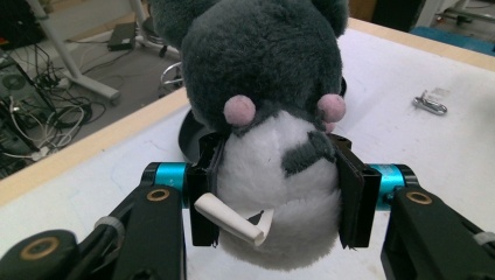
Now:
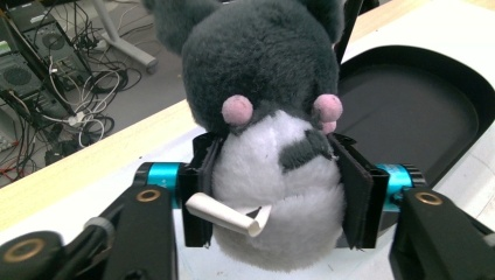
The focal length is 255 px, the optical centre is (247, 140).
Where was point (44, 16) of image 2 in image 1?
[4, 59]
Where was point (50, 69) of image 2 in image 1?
[11, 108]
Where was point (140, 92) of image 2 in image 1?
[105, 123]
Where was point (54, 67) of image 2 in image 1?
[15, 105]
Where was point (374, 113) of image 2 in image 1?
hidden
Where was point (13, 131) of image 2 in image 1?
out of view
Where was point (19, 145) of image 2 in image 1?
out of view
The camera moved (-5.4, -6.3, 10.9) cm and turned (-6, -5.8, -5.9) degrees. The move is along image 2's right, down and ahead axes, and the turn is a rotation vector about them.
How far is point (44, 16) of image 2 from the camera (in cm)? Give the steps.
Match in image 1: (4, 59)
Lens distortion: small
Corrected for the turn = (4, 59) rotated by (6, 5.8, 5.9) degrees = (50, 14)
Shift in x = 50 - 44 = 6 px, too small to triangulate
Depth by eye ≈ 117.4 cm
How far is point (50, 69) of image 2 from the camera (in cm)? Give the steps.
Match in image 1: (11, 108)
Lens distortion: small
Corrected for the turn = (11, 108) rotated by (6, 5.8, 5.9) degrees = (56, 63)
Shift in x = 56 - 50 = 6 px, too small to triangulate
Depth by eye ≈ 116.2 cm
